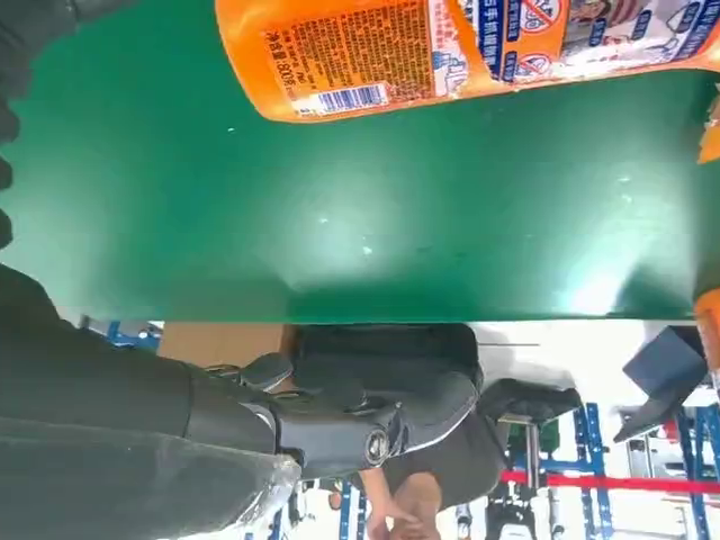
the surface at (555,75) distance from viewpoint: 19 cm
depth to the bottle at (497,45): 18 cm
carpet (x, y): not visible
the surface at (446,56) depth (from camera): 19 cm
